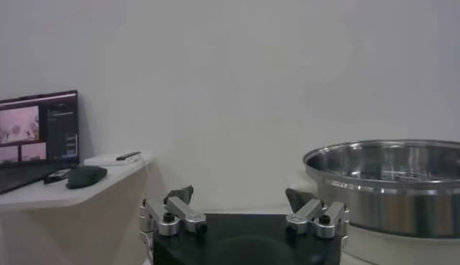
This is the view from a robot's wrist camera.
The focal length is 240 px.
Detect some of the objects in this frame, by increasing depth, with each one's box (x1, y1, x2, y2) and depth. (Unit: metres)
1. stainless steel pot: [303, 140, 460, 238], 0.299 m
2. black computer mouse: [67, 166, 107, 189], 0.529 m
3. white flat box: [83, 153, 142, 166], 0.738 m
4. black laptop: [0, 91, 79, 193], 0.821 m

